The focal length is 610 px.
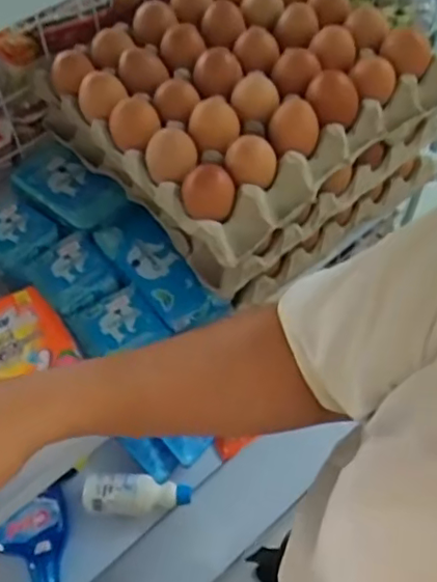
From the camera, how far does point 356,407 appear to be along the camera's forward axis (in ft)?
1.15

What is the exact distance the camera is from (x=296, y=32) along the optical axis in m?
0.61

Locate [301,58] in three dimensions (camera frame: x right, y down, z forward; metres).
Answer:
(0.075, -0.210, 0.559)

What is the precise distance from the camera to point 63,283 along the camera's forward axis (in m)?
0.56

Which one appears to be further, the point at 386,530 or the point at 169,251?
the point at 169,251

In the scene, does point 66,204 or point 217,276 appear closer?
point 217,276

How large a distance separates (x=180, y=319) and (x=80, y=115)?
0.21 meters

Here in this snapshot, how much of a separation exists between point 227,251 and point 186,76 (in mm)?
192

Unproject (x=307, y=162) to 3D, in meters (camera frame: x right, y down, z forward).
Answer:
(0.075, -0.109, 0.522)

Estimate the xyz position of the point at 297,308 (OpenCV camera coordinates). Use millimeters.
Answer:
(48, 11, 373)

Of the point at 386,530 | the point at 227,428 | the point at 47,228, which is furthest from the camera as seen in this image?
the point at 47,228

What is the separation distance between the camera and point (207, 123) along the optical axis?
0.51 metres

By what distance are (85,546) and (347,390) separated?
66.8cm

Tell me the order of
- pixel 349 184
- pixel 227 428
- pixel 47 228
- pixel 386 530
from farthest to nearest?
pixel 47 228, pixel 349 184, pixel 227 428, pixel 386 530

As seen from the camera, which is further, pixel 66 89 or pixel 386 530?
pixel 66 89

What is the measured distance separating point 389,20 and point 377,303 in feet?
2.80

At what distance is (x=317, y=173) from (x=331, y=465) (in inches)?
9.60

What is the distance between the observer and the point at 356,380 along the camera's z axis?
0.34 m

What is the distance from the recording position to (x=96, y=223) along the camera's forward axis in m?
0.61

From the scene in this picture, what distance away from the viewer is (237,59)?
0.56 meters

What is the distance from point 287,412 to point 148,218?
0.827 feet

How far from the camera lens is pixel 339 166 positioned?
1.733 ft

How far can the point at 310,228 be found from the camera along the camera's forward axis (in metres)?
0.56
